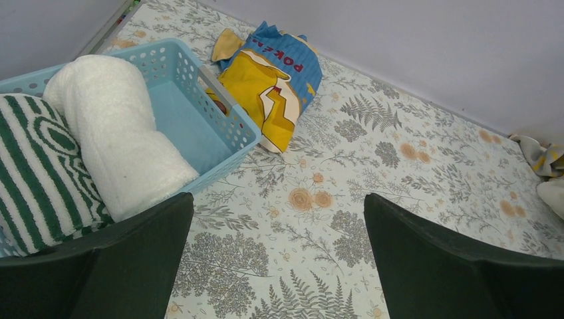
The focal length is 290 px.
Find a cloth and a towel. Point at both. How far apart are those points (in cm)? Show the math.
Cloth: pixel (53, 211), depth ≈ 26.8 cm
Towel: pixel (140, 169), depth ≈ 29.7 cm
Offset in the image plane ≈ 7.8 cm
Depth offset = 29.7 − 26.8 = 2.9 cm
Total distance = √(offset in the image plane² + depth offset²) = √(7.8² + 2.9²) = 8.3 cm
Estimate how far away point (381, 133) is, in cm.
60.3
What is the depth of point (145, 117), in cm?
34.4
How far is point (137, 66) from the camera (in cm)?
41.2
